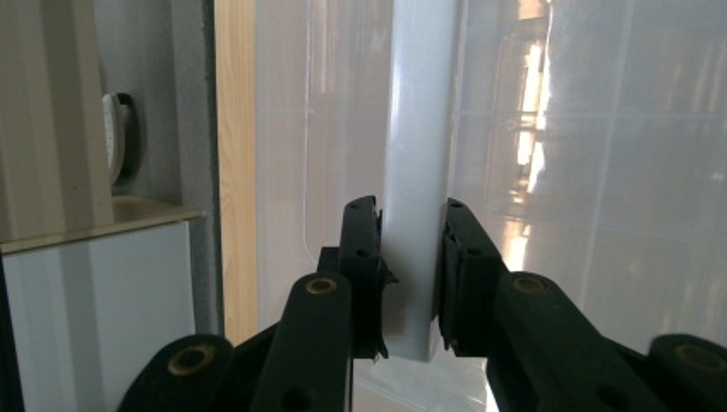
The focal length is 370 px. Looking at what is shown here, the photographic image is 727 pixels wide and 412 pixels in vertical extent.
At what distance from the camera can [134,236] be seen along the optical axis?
50.66 inches

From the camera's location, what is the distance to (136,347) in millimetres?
1329

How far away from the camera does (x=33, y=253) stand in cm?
106.5

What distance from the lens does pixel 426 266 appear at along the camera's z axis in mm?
91

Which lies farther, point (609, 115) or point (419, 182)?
point (609, 115)

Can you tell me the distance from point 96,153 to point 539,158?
1363 mm

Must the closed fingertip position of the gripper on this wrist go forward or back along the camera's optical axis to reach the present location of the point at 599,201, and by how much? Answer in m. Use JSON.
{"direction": "forward", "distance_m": 0.137}

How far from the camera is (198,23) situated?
4.527 feet

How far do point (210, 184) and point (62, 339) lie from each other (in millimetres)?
675

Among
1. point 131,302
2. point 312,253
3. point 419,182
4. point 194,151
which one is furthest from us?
point 194,151

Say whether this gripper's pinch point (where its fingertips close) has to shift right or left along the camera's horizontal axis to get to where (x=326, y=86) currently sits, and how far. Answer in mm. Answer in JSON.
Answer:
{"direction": "left", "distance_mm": 46}

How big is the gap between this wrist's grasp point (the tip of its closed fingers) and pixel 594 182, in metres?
0.202

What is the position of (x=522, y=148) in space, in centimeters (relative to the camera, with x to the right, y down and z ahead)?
(11.6, -4.2, 27.2)

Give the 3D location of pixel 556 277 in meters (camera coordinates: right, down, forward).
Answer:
(0.141, 0.053, 0.272)

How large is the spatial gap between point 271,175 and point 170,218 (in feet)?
3.854

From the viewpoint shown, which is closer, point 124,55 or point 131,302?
point 131,302

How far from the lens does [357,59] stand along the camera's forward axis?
33.6cm

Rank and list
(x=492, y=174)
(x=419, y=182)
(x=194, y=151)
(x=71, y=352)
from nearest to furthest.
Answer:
1. (x=419, y=182)
2. (x=492, y=174)
3. (x=71, y=352)
4. (x=194, y=151)

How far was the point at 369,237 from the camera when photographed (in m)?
0.091

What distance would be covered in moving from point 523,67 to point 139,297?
146.4 centimetres

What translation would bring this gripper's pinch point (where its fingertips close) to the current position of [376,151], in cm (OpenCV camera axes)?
(0.1, -5.5, 22.3)

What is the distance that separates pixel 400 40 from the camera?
0.281ft

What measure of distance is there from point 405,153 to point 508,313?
1.64 inches

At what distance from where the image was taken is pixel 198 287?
1.519 metres

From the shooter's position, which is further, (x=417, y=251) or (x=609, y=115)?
(x=609, y=115)

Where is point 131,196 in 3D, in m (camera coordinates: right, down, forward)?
(-1.130, -0.041, 1.792)

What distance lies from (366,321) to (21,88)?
1389 mm
